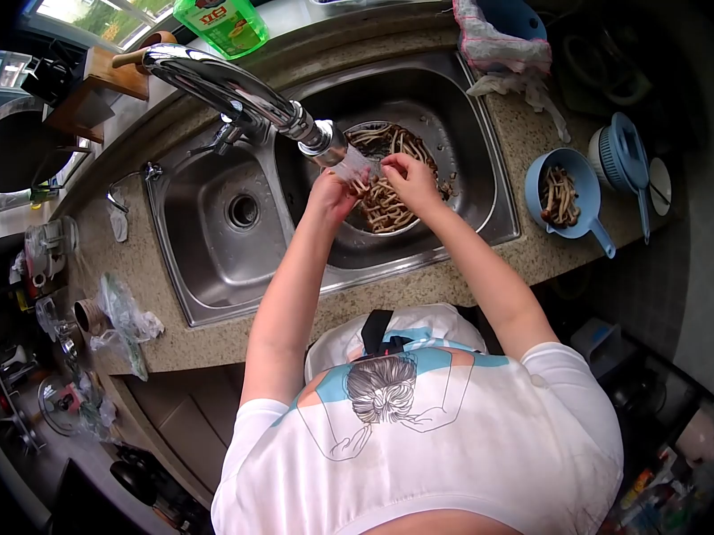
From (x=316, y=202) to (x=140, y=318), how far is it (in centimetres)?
52.6

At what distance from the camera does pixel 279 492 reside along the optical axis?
0.505 feet

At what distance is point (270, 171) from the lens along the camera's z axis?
507 mm

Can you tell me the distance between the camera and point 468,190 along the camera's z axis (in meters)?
0.654

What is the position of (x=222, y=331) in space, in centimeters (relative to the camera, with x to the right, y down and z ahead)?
(-30.3, 14.6, 55.8)

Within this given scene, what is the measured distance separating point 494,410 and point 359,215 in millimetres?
484

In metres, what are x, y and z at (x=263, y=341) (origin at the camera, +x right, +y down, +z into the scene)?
(-0.118, 0.094, 0.325)

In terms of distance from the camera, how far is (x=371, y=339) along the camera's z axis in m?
0.376

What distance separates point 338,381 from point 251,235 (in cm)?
56.5

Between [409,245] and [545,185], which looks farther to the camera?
[409,245]

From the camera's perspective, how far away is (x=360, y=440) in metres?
0.197

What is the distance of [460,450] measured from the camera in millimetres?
164

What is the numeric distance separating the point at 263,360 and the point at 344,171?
0.302 metres

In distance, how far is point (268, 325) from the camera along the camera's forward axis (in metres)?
0.334

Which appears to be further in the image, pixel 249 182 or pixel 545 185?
pixel 249 182

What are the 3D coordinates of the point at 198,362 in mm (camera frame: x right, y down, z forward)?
(-400, 241, 580)

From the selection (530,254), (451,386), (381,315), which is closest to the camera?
(451,386)

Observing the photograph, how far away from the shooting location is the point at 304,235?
0.394m

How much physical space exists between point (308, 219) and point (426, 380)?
0.279 metres

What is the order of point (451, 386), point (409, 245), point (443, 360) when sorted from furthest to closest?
point (409, 245), point (443, 360), point (451, 386)

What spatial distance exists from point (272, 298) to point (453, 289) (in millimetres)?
332

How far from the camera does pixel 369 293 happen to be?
51.7 cm

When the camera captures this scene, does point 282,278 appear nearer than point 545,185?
Yes
